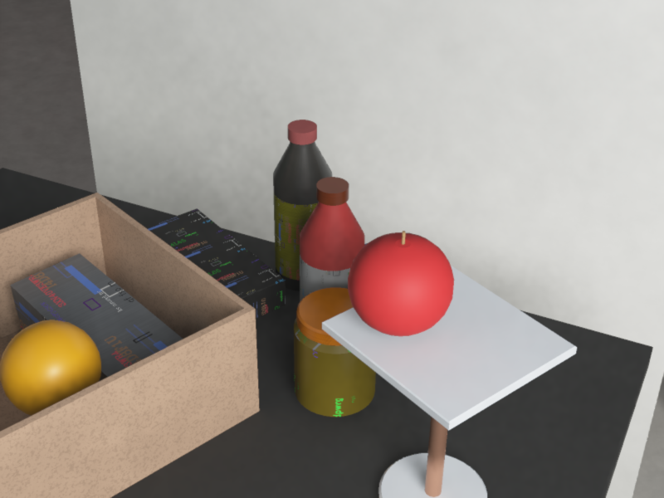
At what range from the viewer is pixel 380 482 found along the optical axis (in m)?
0.87

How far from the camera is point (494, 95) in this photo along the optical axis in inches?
46.52

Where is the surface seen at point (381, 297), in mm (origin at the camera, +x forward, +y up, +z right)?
(720, -34, 35)

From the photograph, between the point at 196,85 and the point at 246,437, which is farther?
the point at 196,85

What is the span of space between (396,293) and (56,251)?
17.81 inches

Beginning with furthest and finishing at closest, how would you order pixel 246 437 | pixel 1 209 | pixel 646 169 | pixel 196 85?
pixel 196 85 → pixel 1 209 → pixel 646 169 → pixel 246 437

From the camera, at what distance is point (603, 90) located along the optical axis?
112.1 centimetres

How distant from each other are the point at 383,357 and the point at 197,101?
2.389 feet

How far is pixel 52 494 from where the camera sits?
812mm

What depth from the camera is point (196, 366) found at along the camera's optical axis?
2.830ft

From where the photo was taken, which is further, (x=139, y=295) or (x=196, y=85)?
(x=196, y=85)

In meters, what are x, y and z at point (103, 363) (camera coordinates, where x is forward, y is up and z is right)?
(0.890, -0.100, -0.200)

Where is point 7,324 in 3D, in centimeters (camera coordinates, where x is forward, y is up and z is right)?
(102.8, -7.7, -32.9)

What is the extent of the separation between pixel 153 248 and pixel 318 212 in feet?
0.54

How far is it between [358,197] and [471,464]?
1.715ft

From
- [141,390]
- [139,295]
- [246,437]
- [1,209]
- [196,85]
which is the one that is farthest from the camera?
[196,85]

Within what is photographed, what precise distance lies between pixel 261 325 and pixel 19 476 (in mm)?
336

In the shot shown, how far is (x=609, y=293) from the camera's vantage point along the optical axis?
4.103 ft

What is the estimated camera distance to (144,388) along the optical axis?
831mm

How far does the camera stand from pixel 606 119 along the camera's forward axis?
3.729ft

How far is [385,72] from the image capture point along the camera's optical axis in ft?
4.03

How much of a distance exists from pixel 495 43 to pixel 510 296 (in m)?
0.34
